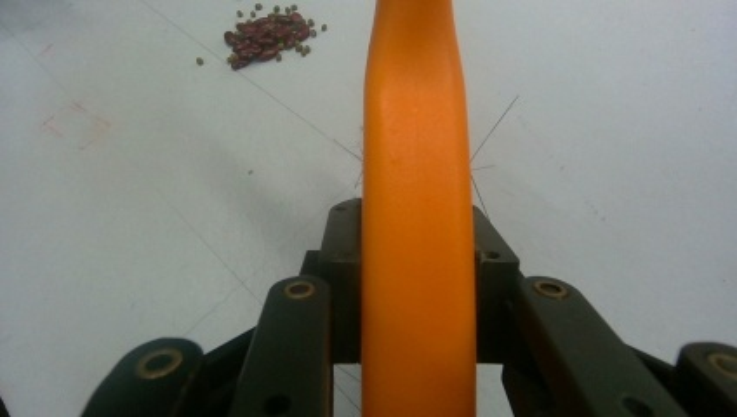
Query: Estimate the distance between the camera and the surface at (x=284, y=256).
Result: The depth is 0.194 meters.
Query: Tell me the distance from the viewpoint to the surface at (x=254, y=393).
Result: That's 0.049 meters.
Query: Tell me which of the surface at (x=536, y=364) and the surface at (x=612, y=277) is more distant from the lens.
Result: The more distant is the surface at (x=612, y=277).
